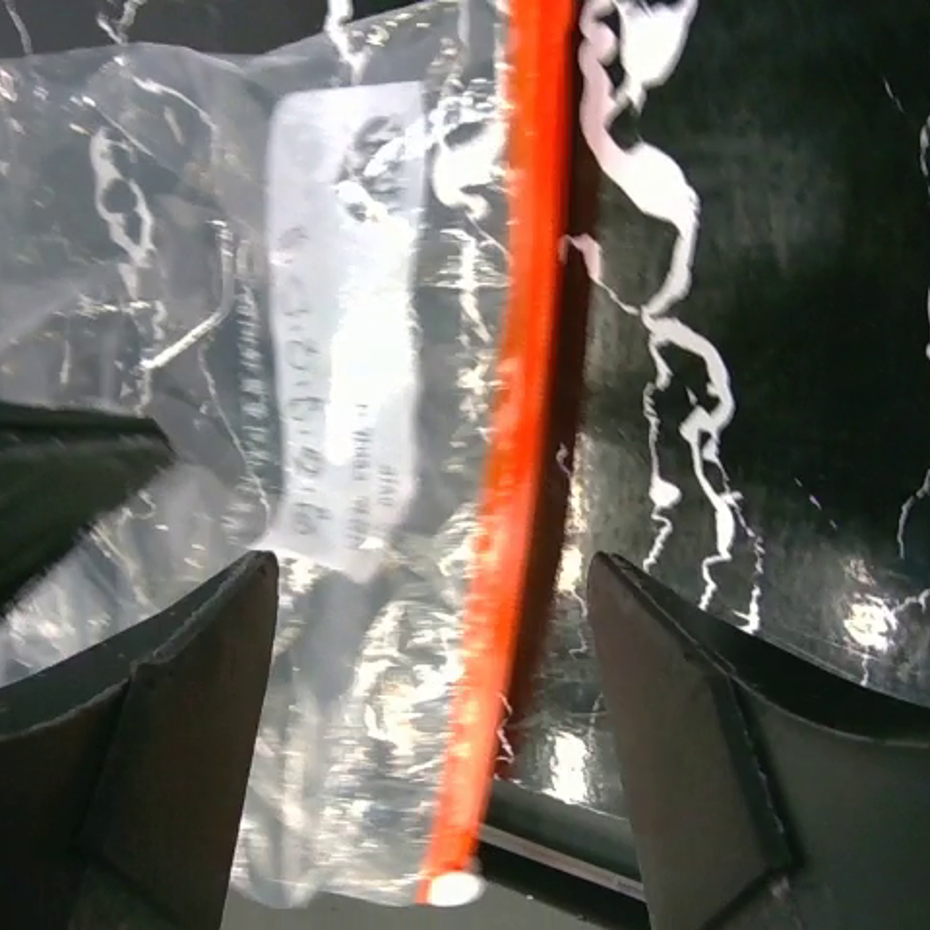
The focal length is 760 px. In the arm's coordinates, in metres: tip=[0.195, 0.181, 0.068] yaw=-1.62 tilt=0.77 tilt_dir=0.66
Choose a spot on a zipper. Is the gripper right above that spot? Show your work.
Zipper: pixel (520, 446)
Going straight down, the gripper lands at: (554, 487)
Gap right in the picture: about -0.006 m
Gap up in the picture: about 0.012 m
Picture right, in the arm's axes = (cos(yaw), sin(yaw)) = (cos(-1.62), sin(-1.62)) = (-0.049, -0.999)
Picture up, in the arm's axes = (-sin(yaw), cos(yaw)) = (0.999, -0.049)
Move = gap right * picture right + gap up * picture up = -0.006 * (-0.049, -0.999) + 0.012 * (0.999, -0.049) = (0.012, 0.005) m
Goal = tip + move = (0.195, 0.181) + (0.012, 0.005) = (0.207, 0.186) m
Length of the move = sqrt(0.012^2 + 0.005^2) = 0.013 m
Lined up (within 0.02 m)? 0.013 < 0.02, so yes
